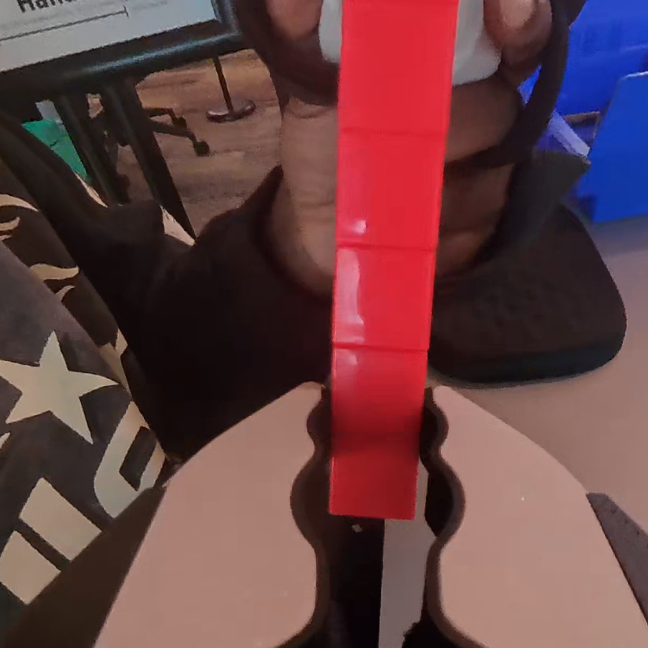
camera depth of the point at x=155, y=29	53.4cm
the point at x=180, y=176 camera range	265.8cm
the point at x=413, y=59 camera range	10.9cm
the point at x=312, y=582 depth value	7.3cm
